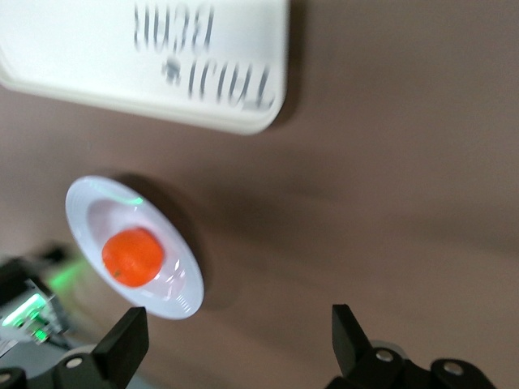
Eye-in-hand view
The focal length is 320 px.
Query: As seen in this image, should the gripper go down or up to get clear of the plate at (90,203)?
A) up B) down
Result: B)
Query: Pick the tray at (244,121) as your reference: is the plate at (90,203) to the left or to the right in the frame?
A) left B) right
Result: A)
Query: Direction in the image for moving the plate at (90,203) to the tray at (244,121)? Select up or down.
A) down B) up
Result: B)
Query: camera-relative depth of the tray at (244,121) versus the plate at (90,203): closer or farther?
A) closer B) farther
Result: A)
